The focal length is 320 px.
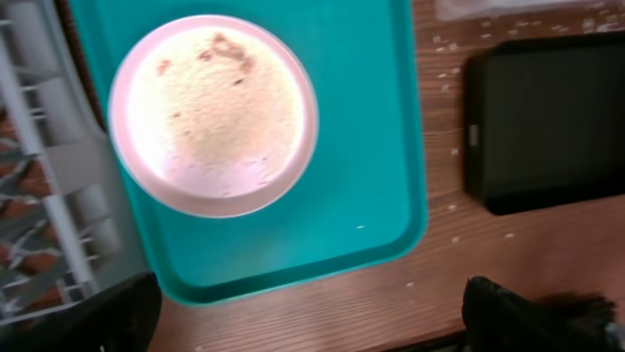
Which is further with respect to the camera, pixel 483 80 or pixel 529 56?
pixel 529 56

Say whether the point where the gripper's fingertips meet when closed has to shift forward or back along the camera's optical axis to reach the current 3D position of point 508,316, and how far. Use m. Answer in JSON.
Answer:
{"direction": "back", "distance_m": 0.020}

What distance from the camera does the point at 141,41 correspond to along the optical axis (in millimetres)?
273

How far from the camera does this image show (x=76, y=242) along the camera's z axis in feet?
0.728

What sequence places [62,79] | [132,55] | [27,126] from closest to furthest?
[27,126]
[62,79]
[132,55]

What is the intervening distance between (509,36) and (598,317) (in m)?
0.413

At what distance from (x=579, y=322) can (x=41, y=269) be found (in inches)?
26.08

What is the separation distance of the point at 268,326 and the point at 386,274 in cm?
15.6

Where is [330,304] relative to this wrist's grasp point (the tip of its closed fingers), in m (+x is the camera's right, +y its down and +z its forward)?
(0.022, 0.122, 0.291)

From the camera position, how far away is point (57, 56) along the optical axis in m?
0.239

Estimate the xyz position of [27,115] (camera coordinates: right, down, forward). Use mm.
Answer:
(-182, -39, 200)

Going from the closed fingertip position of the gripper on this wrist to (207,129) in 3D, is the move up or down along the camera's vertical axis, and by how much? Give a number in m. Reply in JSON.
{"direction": "up", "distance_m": 0.079}

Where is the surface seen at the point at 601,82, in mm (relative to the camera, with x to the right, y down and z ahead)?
(358, -117, 391)

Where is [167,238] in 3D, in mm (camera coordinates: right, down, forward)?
(-153, 64, 330)

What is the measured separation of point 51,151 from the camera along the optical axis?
0.213 metres

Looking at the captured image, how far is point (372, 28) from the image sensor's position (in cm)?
32.7

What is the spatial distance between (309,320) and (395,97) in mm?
280

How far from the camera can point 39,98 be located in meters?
0.222

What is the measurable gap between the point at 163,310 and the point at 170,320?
0.015m

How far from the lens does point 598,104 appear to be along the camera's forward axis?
0.397 m

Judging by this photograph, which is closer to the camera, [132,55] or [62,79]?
[62,79]

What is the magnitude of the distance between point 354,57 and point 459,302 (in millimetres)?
342

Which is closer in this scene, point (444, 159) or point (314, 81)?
point (314, 81)

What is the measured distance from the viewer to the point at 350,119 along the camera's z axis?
0.342 m

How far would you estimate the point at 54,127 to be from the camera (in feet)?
0.766

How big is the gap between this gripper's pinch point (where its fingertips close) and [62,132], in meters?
0.245

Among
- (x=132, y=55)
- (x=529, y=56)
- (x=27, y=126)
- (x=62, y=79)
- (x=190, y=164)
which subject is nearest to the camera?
(x=27, y=126)
